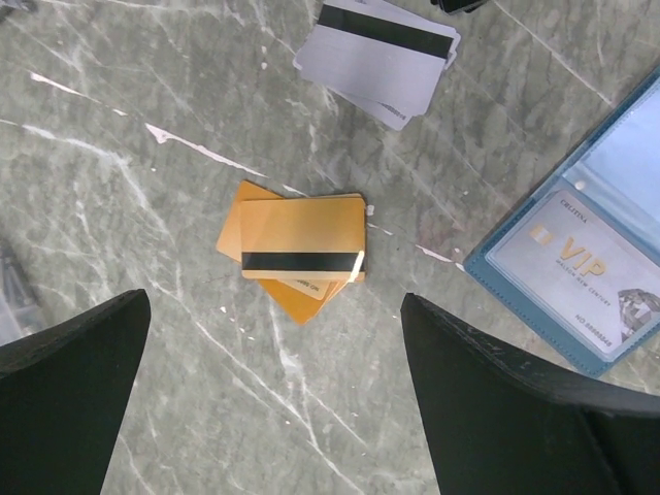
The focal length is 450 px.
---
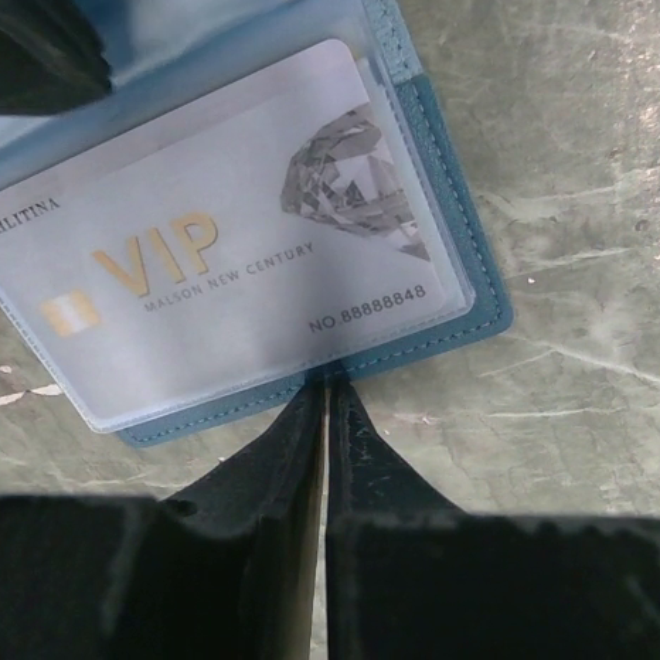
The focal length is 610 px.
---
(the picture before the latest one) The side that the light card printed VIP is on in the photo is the right.
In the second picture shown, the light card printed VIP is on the left.
